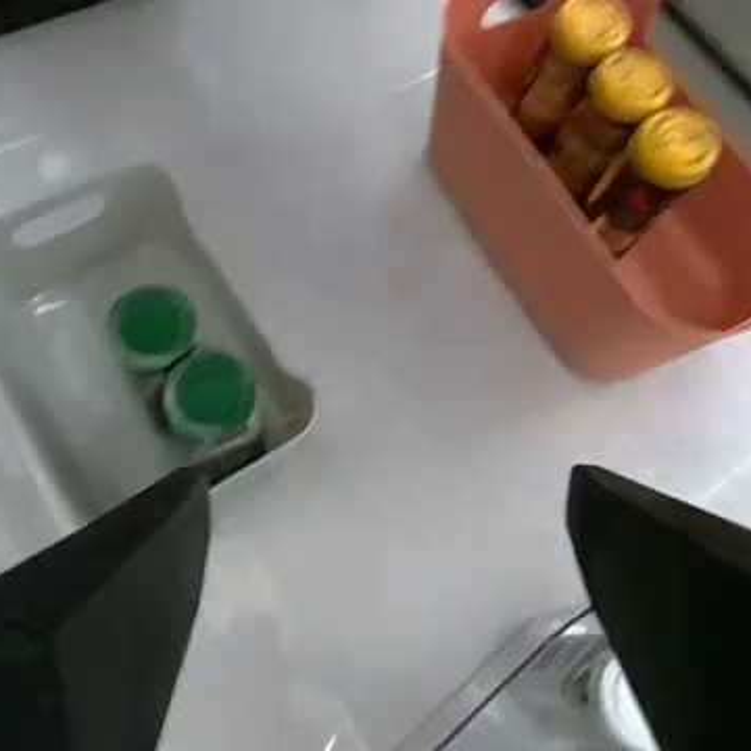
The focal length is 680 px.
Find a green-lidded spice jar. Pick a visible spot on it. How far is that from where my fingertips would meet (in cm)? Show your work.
Where the fingertips would meet: pixel (390, 494), depth ≈ 10.9 cm
Green-lidded spice jar: pixel (211, 414), depth ≈ 32.6 cm
Ahead = object depth - fingertip depth = 32.6 - 10.9 = 21.7 cm
Right of the fingertips ≈ -6.5 cm
Down from the fingertips ≈ -0.2 cm
Straight-line distance = sqrt(ahead^2 + right^2 + down^2) = sqrt(21.7^2 + (-6.5)^2 + (-0.2)^2) = 22.7 cm
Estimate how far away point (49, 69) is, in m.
0.542
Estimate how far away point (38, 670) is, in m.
0.056
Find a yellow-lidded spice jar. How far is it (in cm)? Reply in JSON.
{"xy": [560, 90], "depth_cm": 48.1}
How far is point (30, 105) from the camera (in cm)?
52.6
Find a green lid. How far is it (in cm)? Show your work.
Position in the image: (151, 313)
Opposite edges: (111, 328), (195, 328)
Apparent size = 195 - 111 = 84 px
Real size ≈ 4.2 cm
Depth = focal length * real size / apparent size = 680 * 4.2 / 84 = 34.0 cm
